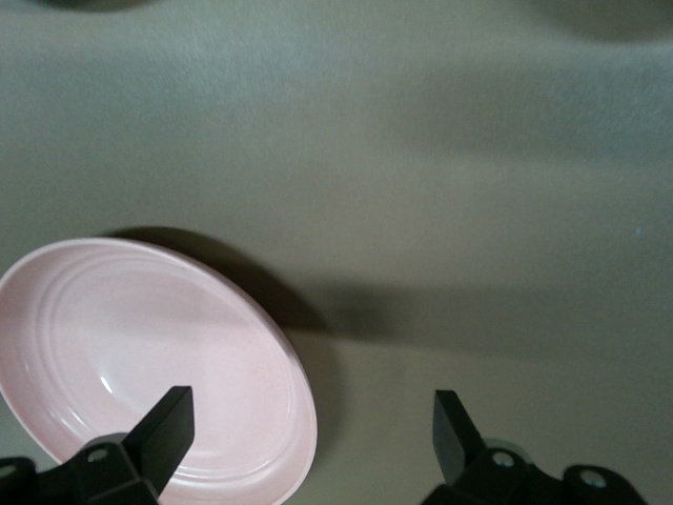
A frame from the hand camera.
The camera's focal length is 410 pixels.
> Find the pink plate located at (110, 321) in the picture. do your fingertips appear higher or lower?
lower
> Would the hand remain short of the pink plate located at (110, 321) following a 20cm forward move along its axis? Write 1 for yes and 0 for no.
0
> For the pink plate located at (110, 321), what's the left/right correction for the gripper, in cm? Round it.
left by 13cm
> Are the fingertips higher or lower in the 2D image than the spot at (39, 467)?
higher
